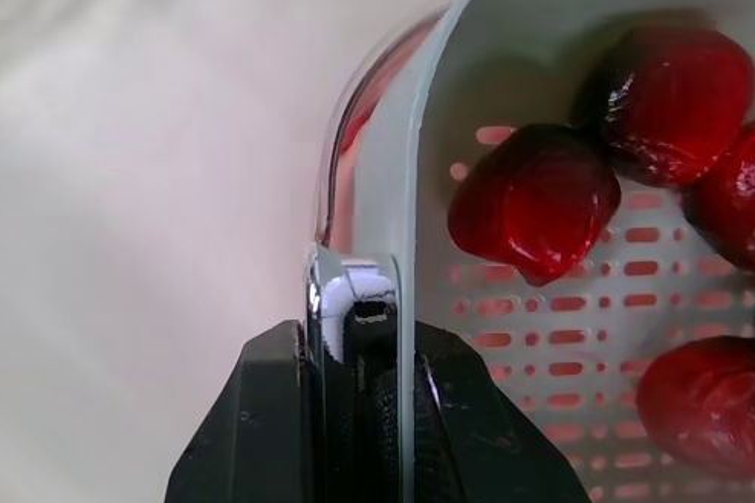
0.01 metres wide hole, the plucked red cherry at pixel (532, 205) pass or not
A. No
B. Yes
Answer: A
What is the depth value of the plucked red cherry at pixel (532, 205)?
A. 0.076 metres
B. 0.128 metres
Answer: B
